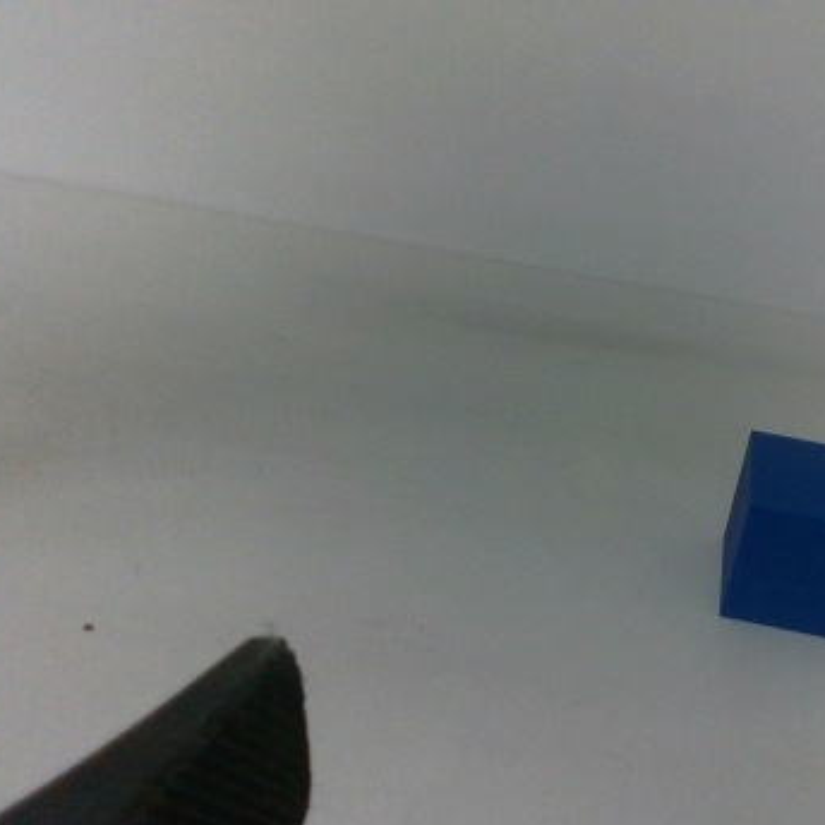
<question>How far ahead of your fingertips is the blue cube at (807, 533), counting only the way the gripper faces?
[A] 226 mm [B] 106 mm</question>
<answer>[A] 226 mm</answer>
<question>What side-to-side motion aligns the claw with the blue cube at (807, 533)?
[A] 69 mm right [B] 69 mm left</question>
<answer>[A] 69 mm right</answer>
